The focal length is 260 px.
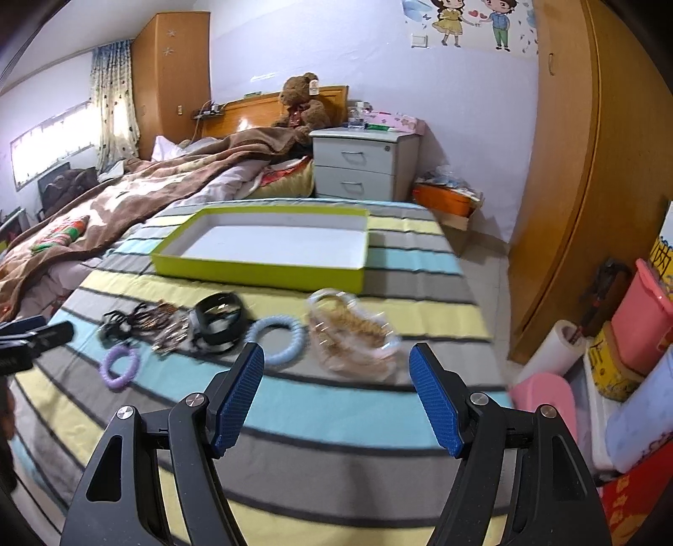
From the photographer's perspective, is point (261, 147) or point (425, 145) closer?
point (261, 147)

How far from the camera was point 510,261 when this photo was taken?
111.5 centimetres

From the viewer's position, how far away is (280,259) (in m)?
0.317

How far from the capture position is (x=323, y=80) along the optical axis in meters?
1.268

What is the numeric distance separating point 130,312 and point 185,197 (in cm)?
63.2

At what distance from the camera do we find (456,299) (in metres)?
0.258

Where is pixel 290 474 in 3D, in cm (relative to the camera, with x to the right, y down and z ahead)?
(-2.8, 12.2, 12.9)

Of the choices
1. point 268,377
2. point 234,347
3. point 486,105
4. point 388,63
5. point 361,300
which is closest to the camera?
point 268,377

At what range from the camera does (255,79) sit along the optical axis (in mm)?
1463

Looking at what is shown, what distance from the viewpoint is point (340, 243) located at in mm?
346

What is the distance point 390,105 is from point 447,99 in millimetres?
331

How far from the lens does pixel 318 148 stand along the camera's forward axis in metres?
1.053

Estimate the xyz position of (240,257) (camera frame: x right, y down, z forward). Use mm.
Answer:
(-123, -32, 322)

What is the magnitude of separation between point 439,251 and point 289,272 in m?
0.207

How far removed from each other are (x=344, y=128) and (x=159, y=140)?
161.4 cm

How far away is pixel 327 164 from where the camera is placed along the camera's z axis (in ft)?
3.543

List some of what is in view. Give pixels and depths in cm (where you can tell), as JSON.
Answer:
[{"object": "brown blanket", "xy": [139, 189]}, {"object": "purple coil", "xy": [120, 368], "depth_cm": 17.8}, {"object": "grey nightstand", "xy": [364, 168], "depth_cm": 101.5}, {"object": "teddy bear", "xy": [301, 101], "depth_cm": 110.4}, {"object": "blue coil", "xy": [278, 340], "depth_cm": 22.0}, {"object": "green tray", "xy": [253, 267], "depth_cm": 25.9}]

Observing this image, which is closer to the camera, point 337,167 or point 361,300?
point 361,300
